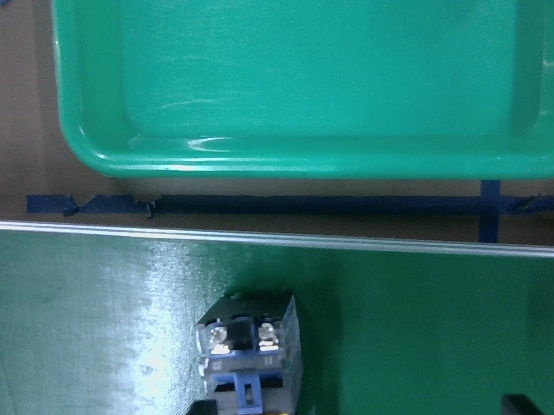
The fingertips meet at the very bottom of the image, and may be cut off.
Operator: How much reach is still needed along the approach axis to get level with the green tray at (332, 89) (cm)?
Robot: approximately 8.7 centimetres
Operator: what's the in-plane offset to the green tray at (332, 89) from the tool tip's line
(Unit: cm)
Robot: 0.7 centimetres to the left, 12.4 centimetres up
